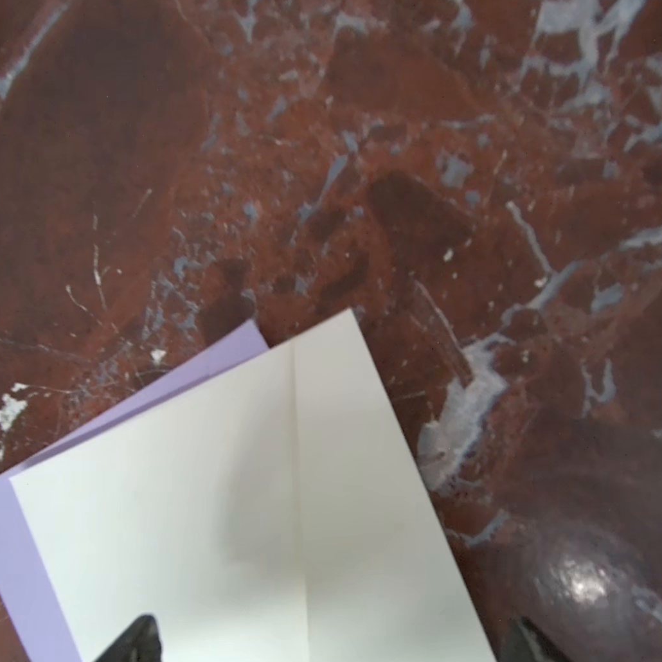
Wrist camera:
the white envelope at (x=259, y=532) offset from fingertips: left by 20 millimetres; up by 1 millimetre; forward by 28 millimetres
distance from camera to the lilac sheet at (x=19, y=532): 132 millimetres
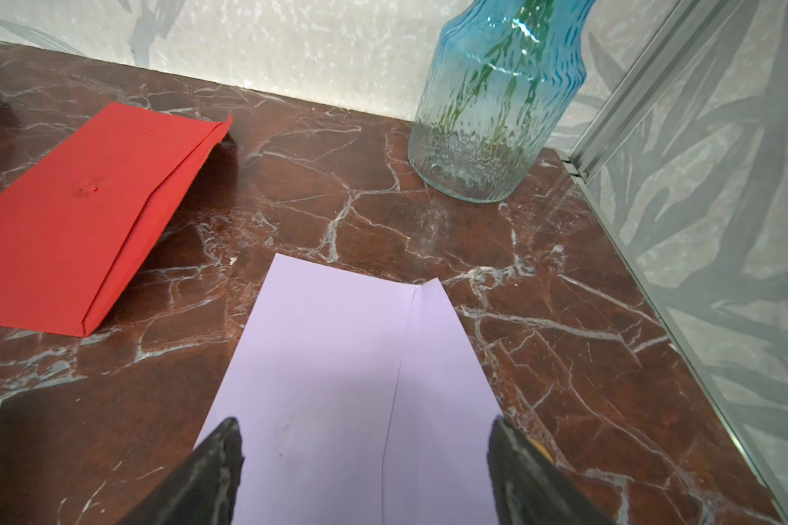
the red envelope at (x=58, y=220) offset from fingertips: left by 214 millimetres; up by 16 millimetres; forward by 135 millimetres
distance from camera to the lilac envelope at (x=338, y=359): 187 millimetres
